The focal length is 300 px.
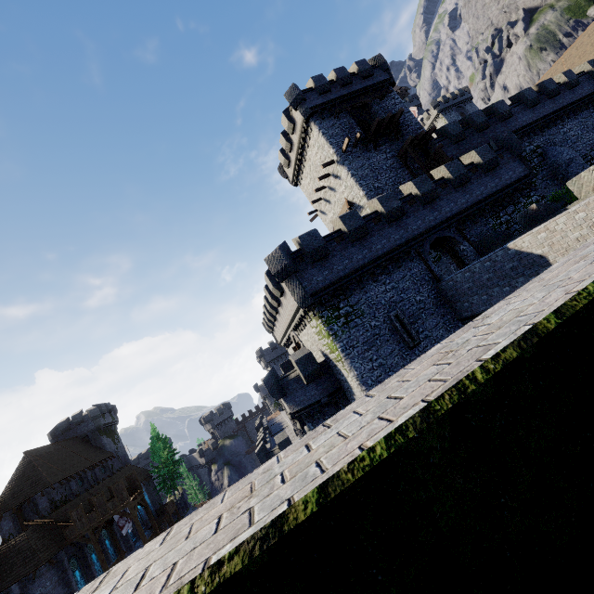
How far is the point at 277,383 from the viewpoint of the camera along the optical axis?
21734 mm

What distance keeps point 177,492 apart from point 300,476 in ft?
216

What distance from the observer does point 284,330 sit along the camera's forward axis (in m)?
28.2

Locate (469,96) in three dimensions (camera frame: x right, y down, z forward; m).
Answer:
(40.14, -46.85, 69.25)

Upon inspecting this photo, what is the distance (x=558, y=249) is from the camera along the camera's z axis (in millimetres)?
11742

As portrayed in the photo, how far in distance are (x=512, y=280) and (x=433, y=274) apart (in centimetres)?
534

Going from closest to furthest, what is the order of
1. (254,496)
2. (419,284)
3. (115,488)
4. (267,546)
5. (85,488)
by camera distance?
(267,546), (254,496), (419,284), (115,488), (85,488)

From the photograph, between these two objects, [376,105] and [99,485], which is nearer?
[376,105]

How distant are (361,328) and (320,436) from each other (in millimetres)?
16404

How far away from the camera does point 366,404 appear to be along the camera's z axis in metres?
1.95

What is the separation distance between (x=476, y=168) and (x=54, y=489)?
53446 mm

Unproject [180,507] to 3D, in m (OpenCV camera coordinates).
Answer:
(-20.17, 36.41, 51.44)

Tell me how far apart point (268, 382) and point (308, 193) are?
23373mm

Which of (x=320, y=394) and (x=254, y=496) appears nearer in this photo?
(x=254, y=496)

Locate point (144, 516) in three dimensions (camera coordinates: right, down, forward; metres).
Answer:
(-22.17, 31.87, 43.12)

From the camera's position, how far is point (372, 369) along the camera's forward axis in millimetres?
17188

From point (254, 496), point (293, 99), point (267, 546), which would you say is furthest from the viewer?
point (293, 99)

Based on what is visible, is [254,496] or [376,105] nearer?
[254,496]

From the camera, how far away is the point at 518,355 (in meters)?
1.43

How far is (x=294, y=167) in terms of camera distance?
34281mm

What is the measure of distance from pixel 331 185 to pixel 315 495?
31397 millimetres

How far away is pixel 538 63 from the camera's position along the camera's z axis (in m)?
73.4

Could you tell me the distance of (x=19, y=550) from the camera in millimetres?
26562
